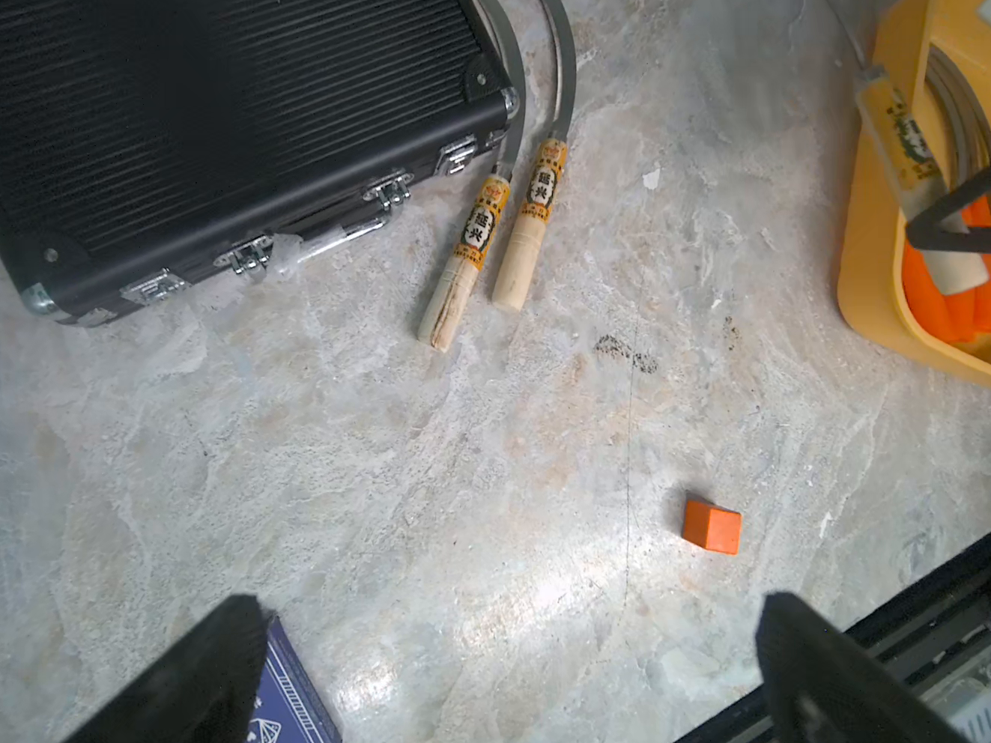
Relative to the jaws, the side-to-side position of the blue box seen at [291, 736] is 13 centimetres to the left.
The lateral and vertical move bringing the gripper in line with the black ribbed latched case seen at [196, 56] is 18 centimetres to the left and 9 centimetres up.
To line up with the small orange cube seen at [710, 524], the gripper must shift right.
Measured along the approach axis, the fingertips are short of the small orange cube seen at [710, 524] by 21 centimetres.
Viewed through the wrist-mounted camera, the blue box seen at [291, 736] is displaced vertically from the gripper's boresight by 25 centimetres down.
The approach-axis offset between the TCP and the blue box seen at [291, 736] is 10 centimetres.
